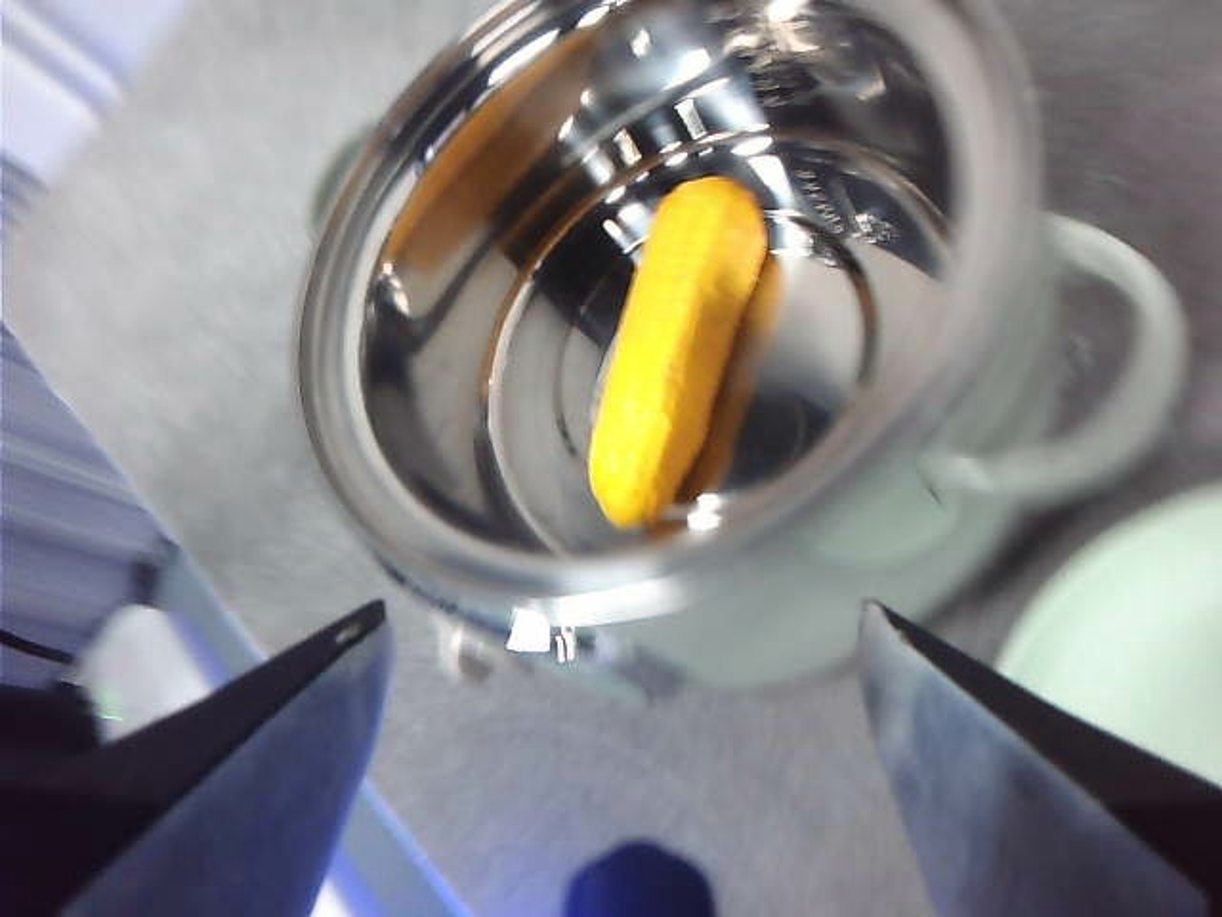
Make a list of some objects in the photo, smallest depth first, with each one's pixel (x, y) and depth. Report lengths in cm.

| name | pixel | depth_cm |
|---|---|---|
| light green lid | [1125, 639] | 27.5 |
| yellow toy carrot | [705, 251] | 30.1 |

